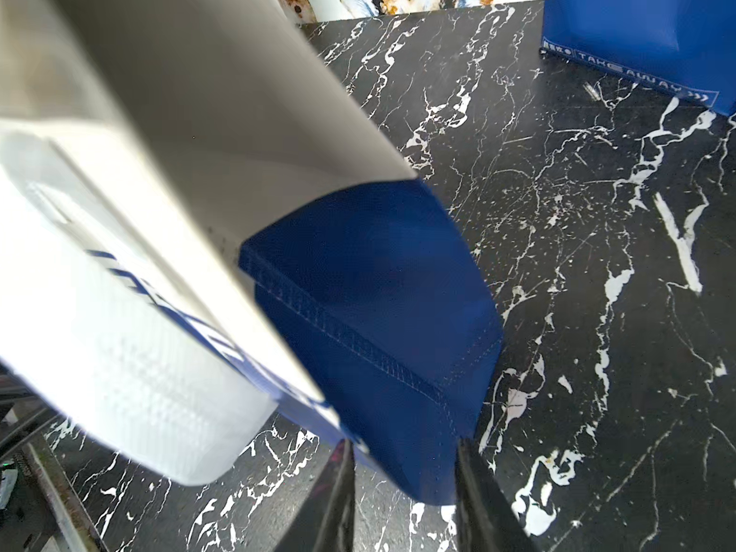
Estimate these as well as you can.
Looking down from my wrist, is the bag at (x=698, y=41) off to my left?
no
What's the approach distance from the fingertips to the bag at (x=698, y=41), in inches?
8.9
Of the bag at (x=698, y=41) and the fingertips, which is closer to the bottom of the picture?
the fingertips
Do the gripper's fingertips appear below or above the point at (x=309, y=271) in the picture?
below
